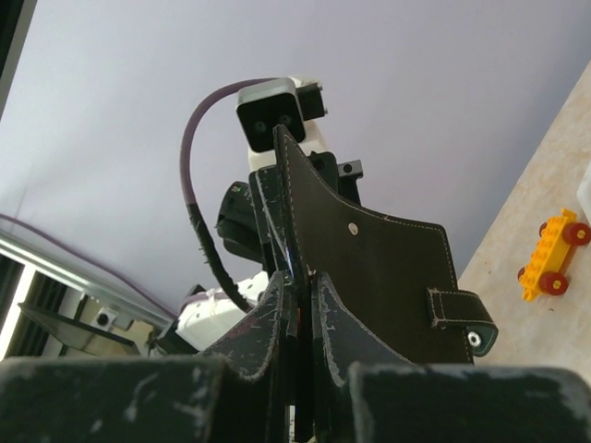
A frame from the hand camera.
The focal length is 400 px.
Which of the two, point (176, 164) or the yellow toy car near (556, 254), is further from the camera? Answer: point (176, 164)
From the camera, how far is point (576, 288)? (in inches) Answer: 16.7
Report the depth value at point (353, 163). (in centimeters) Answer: 27.3
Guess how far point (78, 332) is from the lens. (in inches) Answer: 29.7
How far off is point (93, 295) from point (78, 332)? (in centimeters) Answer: 10.7
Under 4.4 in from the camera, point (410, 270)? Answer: No
